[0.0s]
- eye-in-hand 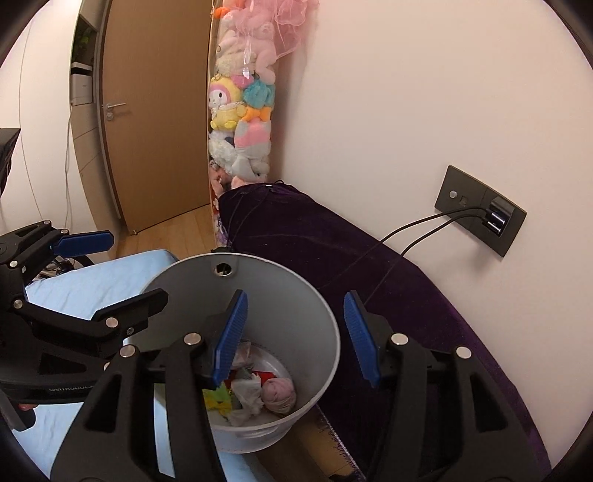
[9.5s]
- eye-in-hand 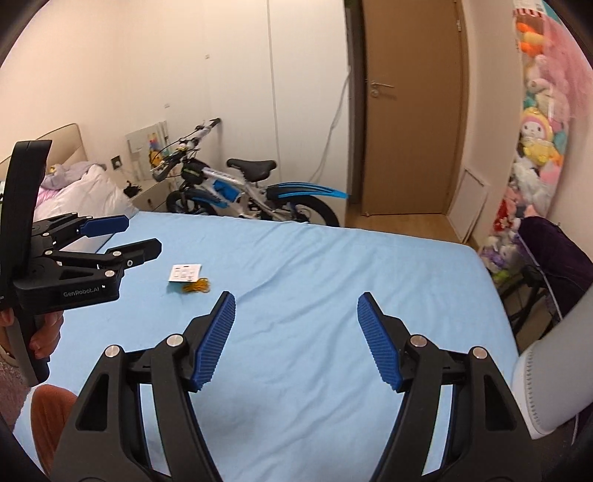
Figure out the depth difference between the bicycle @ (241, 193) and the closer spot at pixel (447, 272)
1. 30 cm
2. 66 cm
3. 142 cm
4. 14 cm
2. 66 cm
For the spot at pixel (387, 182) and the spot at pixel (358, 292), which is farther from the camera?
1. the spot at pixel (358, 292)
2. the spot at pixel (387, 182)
2. the spot at pixel (387, 182)
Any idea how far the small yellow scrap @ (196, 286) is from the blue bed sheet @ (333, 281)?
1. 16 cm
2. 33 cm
2. 33 cm
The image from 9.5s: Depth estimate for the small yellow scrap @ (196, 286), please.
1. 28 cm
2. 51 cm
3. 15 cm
2. 51 cm
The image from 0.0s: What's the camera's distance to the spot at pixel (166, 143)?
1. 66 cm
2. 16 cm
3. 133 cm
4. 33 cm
3. 133 cm
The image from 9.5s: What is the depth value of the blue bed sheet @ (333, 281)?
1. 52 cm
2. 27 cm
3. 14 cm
1. 52 cm
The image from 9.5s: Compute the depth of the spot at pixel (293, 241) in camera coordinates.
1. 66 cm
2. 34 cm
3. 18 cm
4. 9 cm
1. 66 cm
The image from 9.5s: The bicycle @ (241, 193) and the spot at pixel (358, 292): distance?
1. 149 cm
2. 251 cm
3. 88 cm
3. 88 cm
